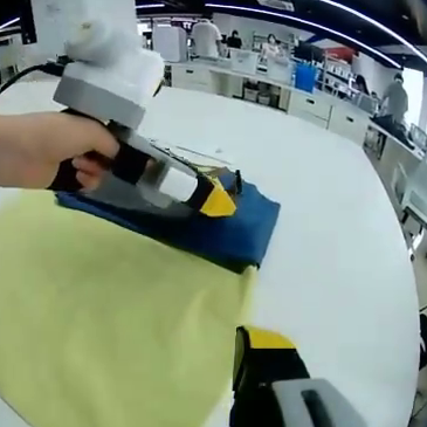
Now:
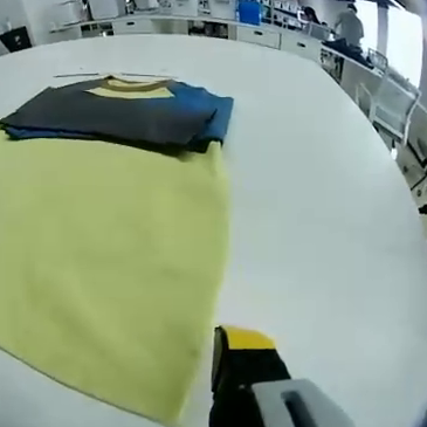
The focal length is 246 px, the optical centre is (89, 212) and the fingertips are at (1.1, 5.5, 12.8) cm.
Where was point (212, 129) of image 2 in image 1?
[254, 246]
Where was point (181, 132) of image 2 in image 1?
[224, 247]
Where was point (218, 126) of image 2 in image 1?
[260, 243]
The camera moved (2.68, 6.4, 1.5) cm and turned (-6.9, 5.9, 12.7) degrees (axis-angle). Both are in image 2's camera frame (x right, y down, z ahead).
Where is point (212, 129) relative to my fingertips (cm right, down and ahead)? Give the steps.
Match in image 1: (254, 246)
Lens distortion: too large to triangulate
Depth by eye ~ 23.3 cm
Right of the camera ~ 13.3 cm
Down from the camera ~ -9.0 cm
Offset = (right, down, depth) - fingertips = (13.3, -9.0, 23.3) - (1.1, 5.5, 12.8) = (12.2, -14.5, 10.5) cm
Is that point where the fingertips would close? no
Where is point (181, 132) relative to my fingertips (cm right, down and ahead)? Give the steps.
Match in image 1: (224, 247)
Lens distortion: too large to triangulate
Depth by eye ~ 24.4 cm
Right of the camera ~ 10.0 cm
Down from the camera ~ -8.6 cm
Offset = (right, down, depth) - fingertips = (10.0, -8.6, 24.4) - (1.1, 5.5, 12.8) = (8.9, -14.1, 11.6) cm
Is that point where the fingertips would close? no
